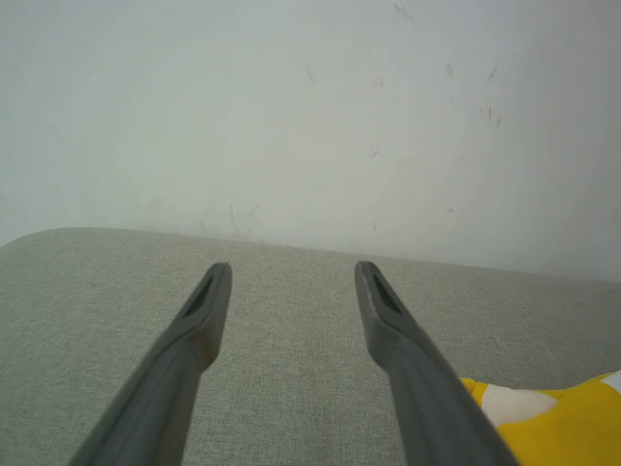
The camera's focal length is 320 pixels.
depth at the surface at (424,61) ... 46cm
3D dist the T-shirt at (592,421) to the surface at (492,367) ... 8cm
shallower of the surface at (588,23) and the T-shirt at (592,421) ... The T-shirt at (592,421)
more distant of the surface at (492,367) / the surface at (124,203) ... The surface at (124,203)
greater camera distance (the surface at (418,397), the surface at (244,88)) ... The surface at (244,88)
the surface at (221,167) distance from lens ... 55cm
